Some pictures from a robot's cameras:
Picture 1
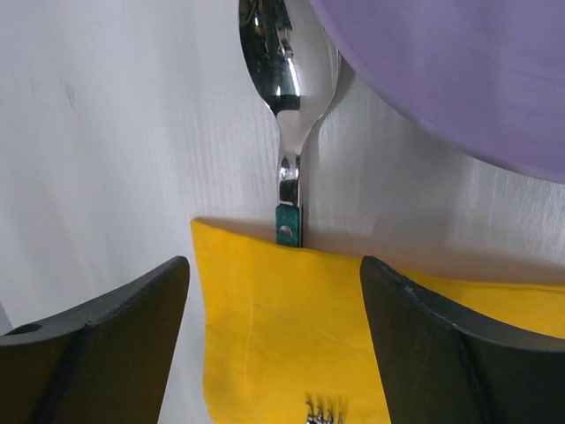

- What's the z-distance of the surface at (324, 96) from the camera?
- The surface at (324, 96) lies at roughly 0.134 meters from the camera.
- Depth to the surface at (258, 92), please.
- Relative to the camera, the surface at (258, 92) sits at a depth of 0.140 meters.
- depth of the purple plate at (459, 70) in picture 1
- The z-distance from the camera to the purple plate at (459, 70) in picture 1 is 0.110 meters.
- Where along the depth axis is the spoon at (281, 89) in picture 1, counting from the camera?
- The depth at the spoon at (281, 89) in picture 1 is 0.135 meters.
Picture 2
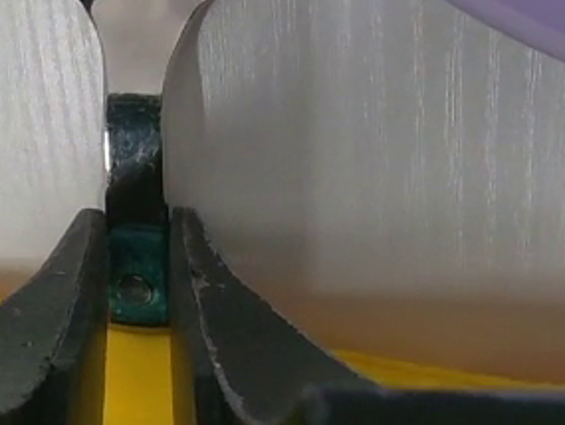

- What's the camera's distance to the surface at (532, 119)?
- The camera's distance to the surface at (532, 119) comes out to 0.130 meters.
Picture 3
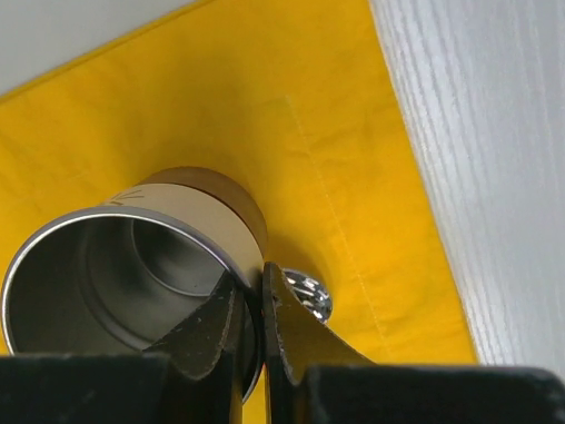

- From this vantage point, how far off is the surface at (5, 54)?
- Seen from the camera, the surface at (5, 54) lies at a depth of 0.174 meters.
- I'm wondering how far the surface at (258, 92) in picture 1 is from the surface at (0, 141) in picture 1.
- The Euclidean distance from the surface at (0, 141) in picture 1 to the surface at (258, 92) in picture 1 measures 0.254 meters.
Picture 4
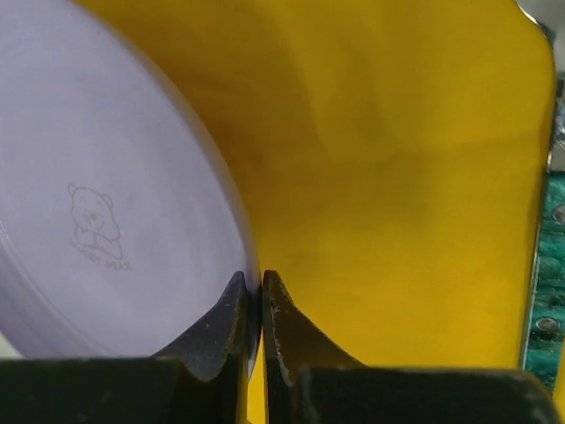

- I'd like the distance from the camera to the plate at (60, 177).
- The camera's distance to the plate at (60, 177) comes out to 0.178 meters.
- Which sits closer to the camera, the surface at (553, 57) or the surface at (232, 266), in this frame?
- In the comparison between the surface at (553, 57) and the surface at (232, 266), the closer to the camera is the surface at (553, 57).
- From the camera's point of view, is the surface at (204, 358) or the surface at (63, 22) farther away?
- Of the surface at (63, 22) and the surface at (204, 358), the one farther from the camera is the surface at (63, 22).
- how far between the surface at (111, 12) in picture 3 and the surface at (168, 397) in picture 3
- The segment joining the surface at (111, 12) in picture 3 and the surface at (168, 397) in picture 3 has a length of 0.172 meters.
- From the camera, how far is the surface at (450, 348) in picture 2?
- The camera sees the surface at (450, 348) in picture 2 at a depth of 0.150 meters.
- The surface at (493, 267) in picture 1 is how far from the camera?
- The z-distance from the camera to the surface at (493, 267) in picture 1 is 0.137 meters.
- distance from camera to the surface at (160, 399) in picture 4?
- The camera sees the surface at (160, 399) in picture 4 at a depth of 0.031 meters.
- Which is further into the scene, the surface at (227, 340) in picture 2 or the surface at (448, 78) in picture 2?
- Between the surface at (448, 78) in picture 2 and the surface at (227, 340) in picture 2, the one that lies farther from the camera is the surface at (448, 78) in picture 2.
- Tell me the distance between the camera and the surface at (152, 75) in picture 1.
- Seen from the camera, the surface at (152, 75) in picture 1 lies at a depth of 0.178 meters.
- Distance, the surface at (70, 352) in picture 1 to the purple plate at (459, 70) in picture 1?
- A straight line from the surface at (70, 352) in picture 1 to the purple plate at (459, 70) in picture 1 would be 0.129 meters long.
